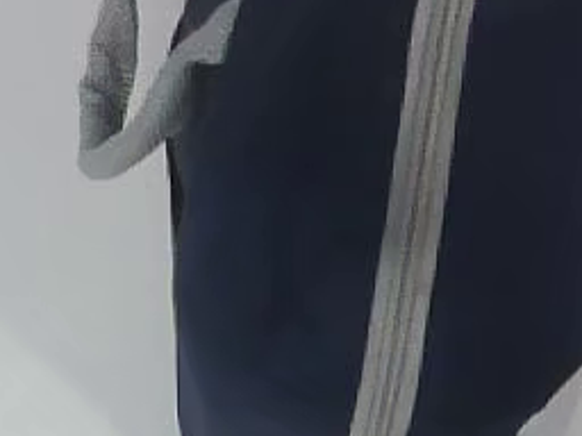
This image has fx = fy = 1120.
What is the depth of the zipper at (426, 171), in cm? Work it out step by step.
Physical size ≈ 1.3 cm
Edge pixels: (395, 166), (448, 175)
Size in the image = √((448 − 395)² + (175 − 166)²) = 54 px
Depth = focal length × physical size / size in the image = 1120 × 1.3 / 54 = 27.0 cm
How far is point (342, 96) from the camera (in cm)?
27.6
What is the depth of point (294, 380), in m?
0.303
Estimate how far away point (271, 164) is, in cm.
28.2
